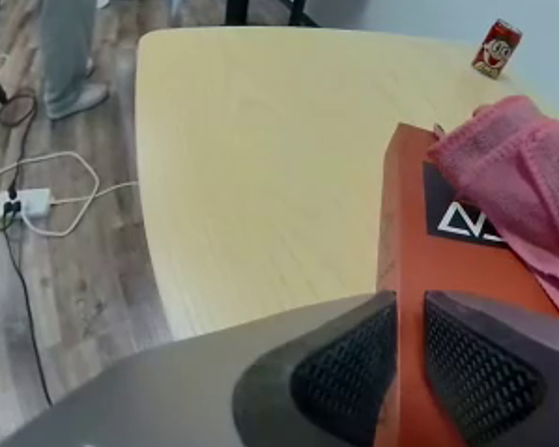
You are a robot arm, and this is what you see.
### Range to the spot at x=393, y=15?
111.2 cm.

### Range to the spot at x=171, y=330?
13.7 cm.

### Range to the spot at x=371, y=68?
27.1 cm.

